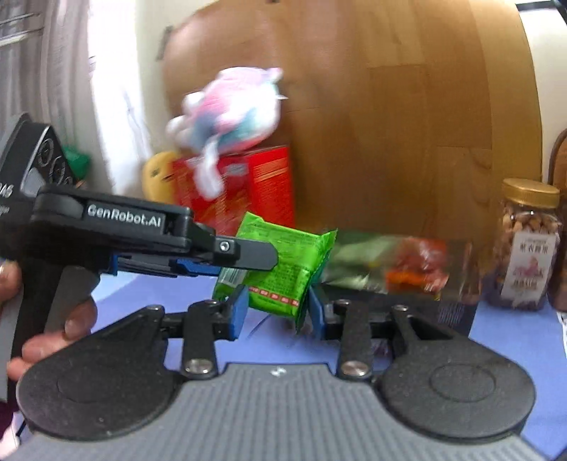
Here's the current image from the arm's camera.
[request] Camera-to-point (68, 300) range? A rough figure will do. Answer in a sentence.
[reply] The camera's distance to point (68, 300) comes out to 11 cm.
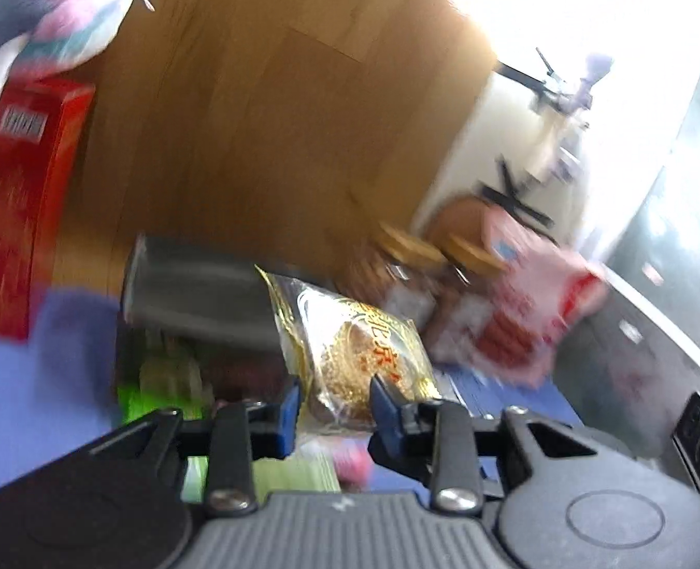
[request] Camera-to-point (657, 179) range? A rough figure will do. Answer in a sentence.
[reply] The camera's distance to point (657, 179) comes out to 57 cm.
